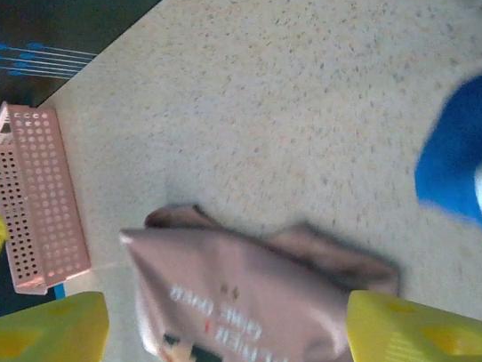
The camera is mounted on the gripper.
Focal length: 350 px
lateral and vertical TCP move to the wrinkled cloth at pixel (240, 310) = 1.5 cm right and 17.1 cm down
depth to the wrinkled cloth at pixel (240, 310) = 31.1 cm
